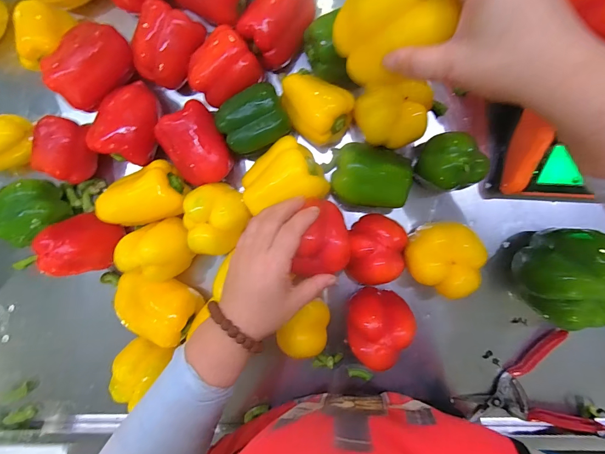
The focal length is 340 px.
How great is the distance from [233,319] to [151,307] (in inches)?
6.53

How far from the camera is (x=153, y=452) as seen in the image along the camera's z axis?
29.8 centimetres

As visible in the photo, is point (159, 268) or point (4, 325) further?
point (4, 325)

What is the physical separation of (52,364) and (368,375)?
46.1 cm

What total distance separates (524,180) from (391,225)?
16.4cm

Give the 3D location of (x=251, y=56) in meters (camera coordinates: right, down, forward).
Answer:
(-0.060, -0.203, 0.392)

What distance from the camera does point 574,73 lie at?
18.5 centimetres

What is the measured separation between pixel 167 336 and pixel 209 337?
0.135 m

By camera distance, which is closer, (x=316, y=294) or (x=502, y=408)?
(x=316, y=294)

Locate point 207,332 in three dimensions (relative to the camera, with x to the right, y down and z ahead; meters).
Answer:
(-0.088, 0.097, 0.323)

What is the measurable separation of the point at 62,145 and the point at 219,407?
0.352 m

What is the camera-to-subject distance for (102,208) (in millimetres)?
419

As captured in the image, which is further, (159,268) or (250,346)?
(159,268)

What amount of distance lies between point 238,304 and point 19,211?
30.8cm

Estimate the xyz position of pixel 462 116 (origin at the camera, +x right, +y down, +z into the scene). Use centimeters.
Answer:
(21.6, -15.0, 44.6)

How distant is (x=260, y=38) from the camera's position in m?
0.388

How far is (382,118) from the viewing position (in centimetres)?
38.2

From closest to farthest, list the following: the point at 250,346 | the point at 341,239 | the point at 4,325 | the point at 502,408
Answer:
the point at 250,346, the point at 341,239, the point at 502,408, the point at 4,325

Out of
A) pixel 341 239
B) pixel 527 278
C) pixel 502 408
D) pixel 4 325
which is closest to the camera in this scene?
pixel 341 239

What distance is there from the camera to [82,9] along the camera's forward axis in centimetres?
47.8

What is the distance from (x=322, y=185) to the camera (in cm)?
40.6

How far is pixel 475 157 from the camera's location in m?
0.357

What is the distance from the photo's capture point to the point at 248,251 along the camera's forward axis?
338mm
